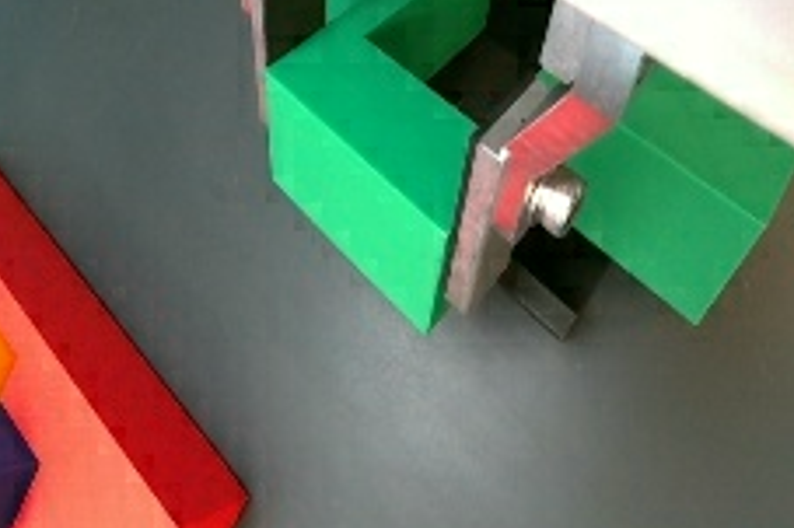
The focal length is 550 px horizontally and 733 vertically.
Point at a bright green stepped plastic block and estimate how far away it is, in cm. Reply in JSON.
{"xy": [362, 141], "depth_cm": 14.5}
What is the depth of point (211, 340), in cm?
25.8
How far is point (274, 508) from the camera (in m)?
0.241
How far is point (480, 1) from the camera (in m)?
0.201
